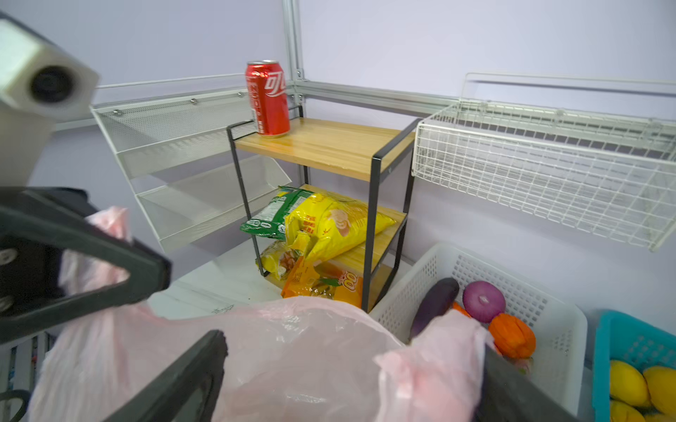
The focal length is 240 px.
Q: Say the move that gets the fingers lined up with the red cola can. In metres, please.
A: 0.105 m left and 0.077 m up.
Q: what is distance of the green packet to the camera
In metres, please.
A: ~0.481 m.
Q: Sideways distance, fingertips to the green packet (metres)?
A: 0.132 m left.
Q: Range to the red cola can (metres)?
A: ~0.386 m.
